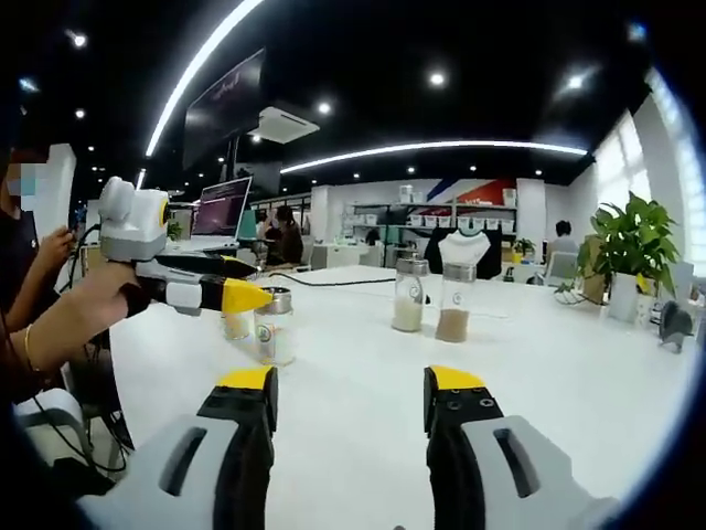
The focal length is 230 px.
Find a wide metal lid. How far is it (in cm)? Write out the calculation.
Pixel: (417, 267)
Edge pixels: (396, 267), (428, 267)
Span in pixels = 428 - 396 = 32 px
Actual span: about 5.3 cm
Depth = focal length * actual span / span in pixels = 230 * 5.3 / 32 = 38.1 cm
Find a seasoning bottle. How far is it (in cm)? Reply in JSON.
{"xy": [273, 317], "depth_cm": 24.0}
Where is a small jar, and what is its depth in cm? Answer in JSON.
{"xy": [459, 275], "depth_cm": 32.3}
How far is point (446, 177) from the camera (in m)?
5.001
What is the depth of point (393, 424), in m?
0.164
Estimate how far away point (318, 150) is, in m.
4.506
